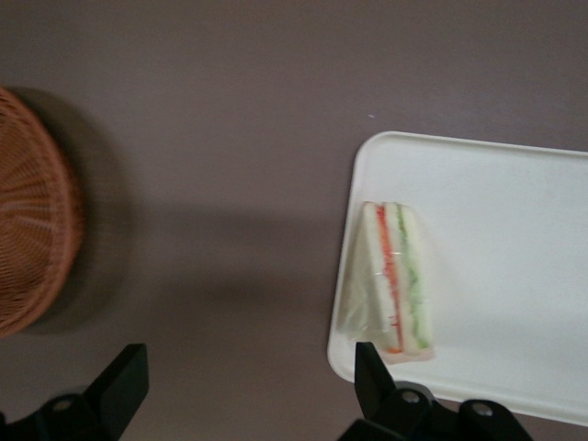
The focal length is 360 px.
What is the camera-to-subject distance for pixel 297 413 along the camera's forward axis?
16.19 inches

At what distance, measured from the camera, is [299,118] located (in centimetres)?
36.4

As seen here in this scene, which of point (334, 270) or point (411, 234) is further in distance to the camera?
point (334, 270)

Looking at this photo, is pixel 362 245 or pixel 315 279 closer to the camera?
pixel 362 245

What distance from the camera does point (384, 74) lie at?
34.5cm

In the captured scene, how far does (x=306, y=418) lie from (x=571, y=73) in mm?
440

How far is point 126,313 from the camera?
426 mm

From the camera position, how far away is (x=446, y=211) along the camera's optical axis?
0.351m

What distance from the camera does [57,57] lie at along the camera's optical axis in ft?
1.290

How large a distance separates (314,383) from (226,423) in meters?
0.123

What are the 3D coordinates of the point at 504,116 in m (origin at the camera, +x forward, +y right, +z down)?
(0.334, 0.196, -0.103)

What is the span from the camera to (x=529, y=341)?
14.03 inches

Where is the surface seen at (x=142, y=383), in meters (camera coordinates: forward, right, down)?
(0.156, -0.068, 0.070)

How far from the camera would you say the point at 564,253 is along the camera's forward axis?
0.340 m

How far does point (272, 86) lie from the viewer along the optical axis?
36.3 centimetres

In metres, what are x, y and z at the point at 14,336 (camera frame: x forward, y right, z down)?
(0.454, -0.361, 0.143)

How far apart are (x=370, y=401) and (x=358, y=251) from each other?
0.821 ft

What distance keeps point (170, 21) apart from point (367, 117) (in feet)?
0.751

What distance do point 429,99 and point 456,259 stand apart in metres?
0.159

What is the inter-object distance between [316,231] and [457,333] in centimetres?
17.9
